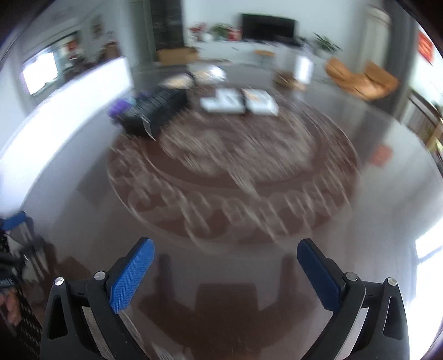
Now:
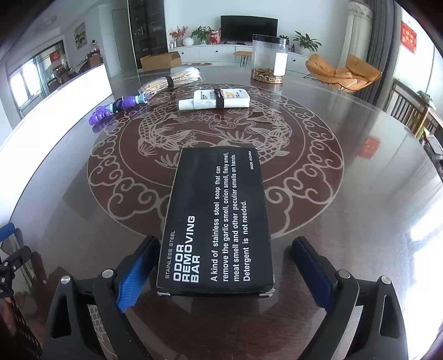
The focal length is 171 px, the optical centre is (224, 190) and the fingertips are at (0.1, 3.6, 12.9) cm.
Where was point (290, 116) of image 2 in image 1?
[308, 121]
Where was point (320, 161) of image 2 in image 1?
[335, 167]
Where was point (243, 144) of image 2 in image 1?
[265, 148]
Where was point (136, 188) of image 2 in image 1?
[159, 185]
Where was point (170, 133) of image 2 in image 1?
[195, 133]
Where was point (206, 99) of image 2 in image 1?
[230, 100]
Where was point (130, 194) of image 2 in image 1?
[152, 190]
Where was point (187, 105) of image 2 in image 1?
[211, 105]
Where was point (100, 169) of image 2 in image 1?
[120, 163]
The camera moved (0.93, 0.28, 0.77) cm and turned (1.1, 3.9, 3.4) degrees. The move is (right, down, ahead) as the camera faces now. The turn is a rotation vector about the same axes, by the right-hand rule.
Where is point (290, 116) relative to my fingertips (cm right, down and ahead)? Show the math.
In image 1: (308, 121)
Lens distortion: too large to triangulate
Depth ≈ 23.1 cm
Right of the camera ≈ 10.1 cm
Down from the camera ≈ -11.4 cm
Offset = (right, down, depth) − fingertips = (10.1, -11.4, 23.1) − (0.1, 3.6, 12.9) = (10.0, -15.0, 10.2) cm
Would closing now pinch that exact spot? no
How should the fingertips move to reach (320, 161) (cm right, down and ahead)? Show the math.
In image 1: (335, 167)
Lens distortion: too large to triangulate
Depth ≈ 17.2 cm
Right of the camera ≈ 11.0 cm
Down from the camera ≈ -3.3 cm
Offset = (right, down, depth) − fingertips = (11.0, -3.3, 17.2) − (0.1, 3.6, 12.9) = (10.9, -6.9, 4.3) cm
Would closing now pinch that exact spot? no
